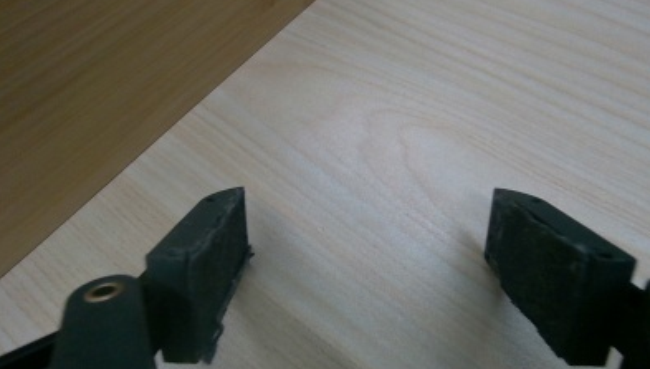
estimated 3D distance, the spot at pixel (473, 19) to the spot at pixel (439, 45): 0.024 meters.
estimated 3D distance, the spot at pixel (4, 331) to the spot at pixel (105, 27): 0.086 meters.
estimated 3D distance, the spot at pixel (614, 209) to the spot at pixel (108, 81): 0.155 meters.
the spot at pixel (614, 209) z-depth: 0.109 meters.
